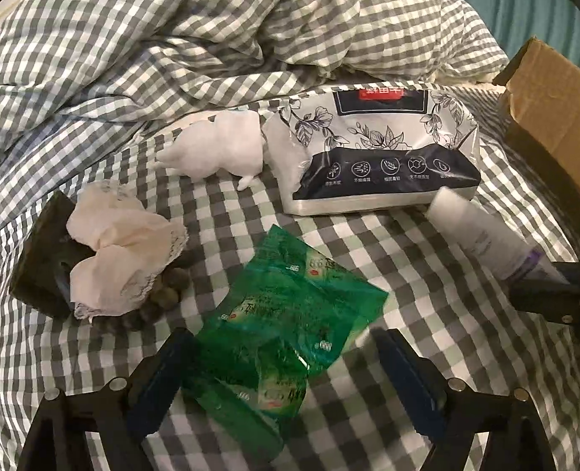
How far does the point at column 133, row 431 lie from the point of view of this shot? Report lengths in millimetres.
approx. 46 millimetres
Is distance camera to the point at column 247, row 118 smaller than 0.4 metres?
yes
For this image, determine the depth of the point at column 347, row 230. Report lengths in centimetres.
approx. 14.7 centimetres
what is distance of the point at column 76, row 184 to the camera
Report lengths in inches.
approx. 7.5 inches
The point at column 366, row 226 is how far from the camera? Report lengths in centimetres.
approx. 14.7 centimetres
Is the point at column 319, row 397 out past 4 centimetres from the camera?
yes
